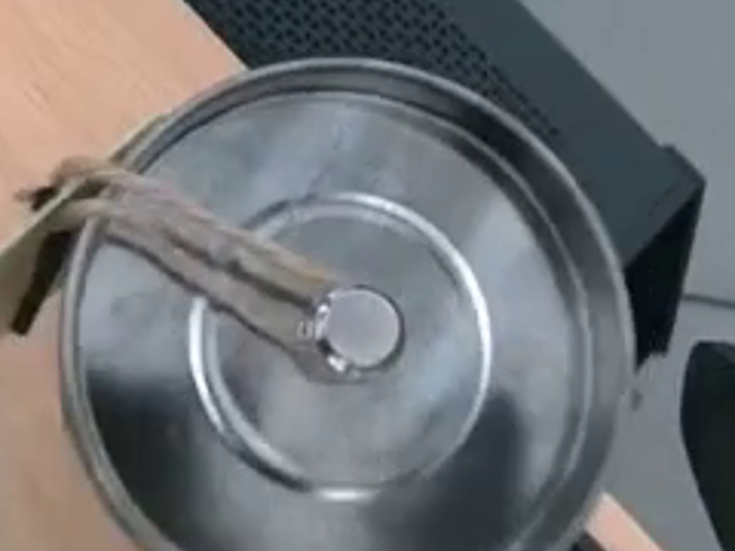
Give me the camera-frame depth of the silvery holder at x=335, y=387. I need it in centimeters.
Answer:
13.0 centimeters
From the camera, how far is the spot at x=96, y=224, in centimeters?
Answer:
12.3 centimeters
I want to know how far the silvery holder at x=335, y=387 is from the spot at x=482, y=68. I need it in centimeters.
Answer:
48.5 centimeters
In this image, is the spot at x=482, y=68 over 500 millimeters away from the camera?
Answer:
yes
